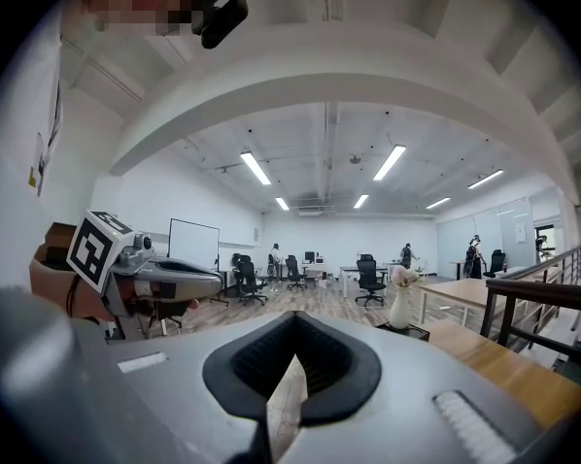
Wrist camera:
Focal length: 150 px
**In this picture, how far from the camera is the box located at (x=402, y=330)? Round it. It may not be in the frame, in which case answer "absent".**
0.5 meters

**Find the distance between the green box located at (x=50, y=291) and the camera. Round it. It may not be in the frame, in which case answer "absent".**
absent

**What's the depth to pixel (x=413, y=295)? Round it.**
3.0 meters

